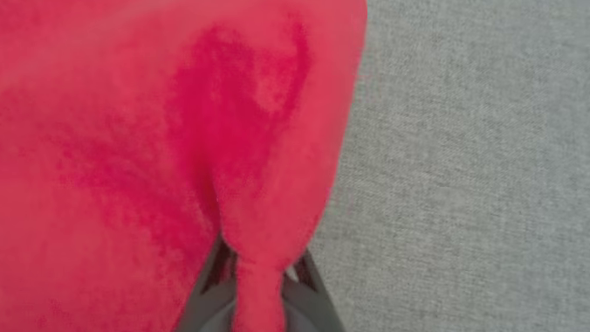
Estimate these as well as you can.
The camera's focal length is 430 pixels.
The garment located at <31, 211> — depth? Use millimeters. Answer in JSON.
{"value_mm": 132}

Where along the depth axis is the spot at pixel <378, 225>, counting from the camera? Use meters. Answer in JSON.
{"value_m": 0.166}

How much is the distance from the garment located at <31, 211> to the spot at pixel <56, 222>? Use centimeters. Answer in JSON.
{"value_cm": 1.1}

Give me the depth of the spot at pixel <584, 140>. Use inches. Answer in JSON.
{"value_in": 7.8}

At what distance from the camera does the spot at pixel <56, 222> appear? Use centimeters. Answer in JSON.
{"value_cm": 13.0}

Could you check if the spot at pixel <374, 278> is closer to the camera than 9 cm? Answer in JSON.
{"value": false}

